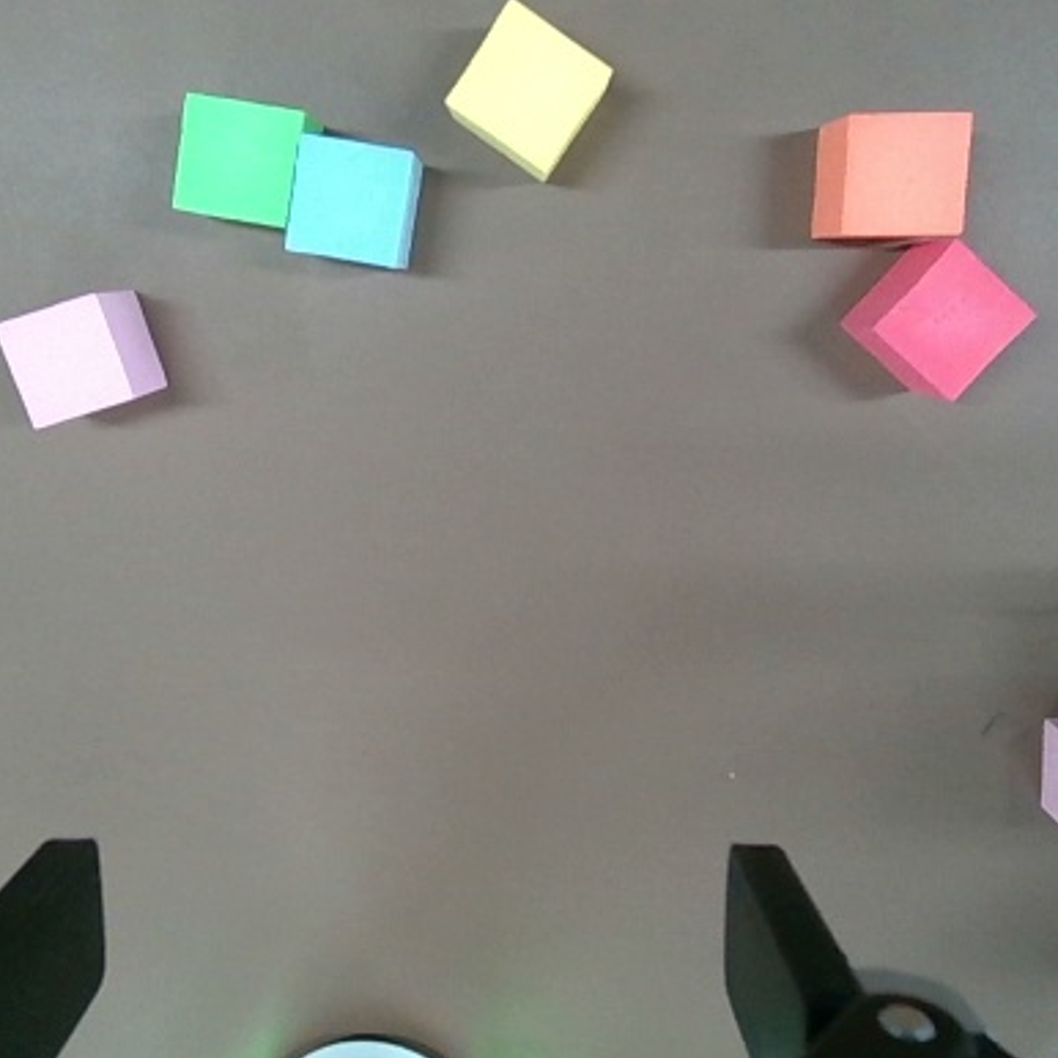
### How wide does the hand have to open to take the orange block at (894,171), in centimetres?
7.3 centimetres

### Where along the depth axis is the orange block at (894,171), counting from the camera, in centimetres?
53.5 centimetres

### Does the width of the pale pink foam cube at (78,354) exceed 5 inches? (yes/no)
no

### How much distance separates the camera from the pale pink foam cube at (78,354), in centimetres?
57.0 centimetres

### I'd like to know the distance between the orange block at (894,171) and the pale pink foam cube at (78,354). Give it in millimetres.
437 millimetres

